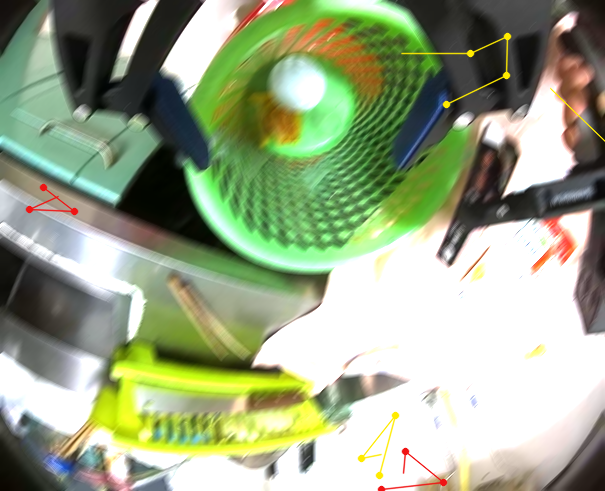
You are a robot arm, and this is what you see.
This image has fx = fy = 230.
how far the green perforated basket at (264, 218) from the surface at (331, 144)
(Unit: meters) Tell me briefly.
Approximately 0.204m.

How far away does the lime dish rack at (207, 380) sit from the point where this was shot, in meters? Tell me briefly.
0.282m from the camera.

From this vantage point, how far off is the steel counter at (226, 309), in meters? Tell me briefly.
About 0.240m from the camera.

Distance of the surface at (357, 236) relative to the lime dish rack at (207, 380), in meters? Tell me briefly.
Close to 0.310m.

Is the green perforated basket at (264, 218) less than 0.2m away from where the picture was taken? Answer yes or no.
No.

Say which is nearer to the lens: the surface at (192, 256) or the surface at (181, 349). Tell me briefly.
The surface at (192, 256) sits closer.

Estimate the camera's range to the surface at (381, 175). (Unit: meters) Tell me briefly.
That's 0.306m.

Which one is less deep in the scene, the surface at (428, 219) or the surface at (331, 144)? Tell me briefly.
The surface at (428, 219), it seems.

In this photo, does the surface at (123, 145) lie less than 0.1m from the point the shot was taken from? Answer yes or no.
No.

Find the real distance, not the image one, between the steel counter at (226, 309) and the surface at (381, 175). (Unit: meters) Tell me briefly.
My estimate is 0.264m.

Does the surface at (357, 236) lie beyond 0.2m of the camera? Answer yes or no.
Yes.

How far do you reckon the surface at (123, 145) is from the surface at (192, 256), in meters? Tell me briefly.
0.180m

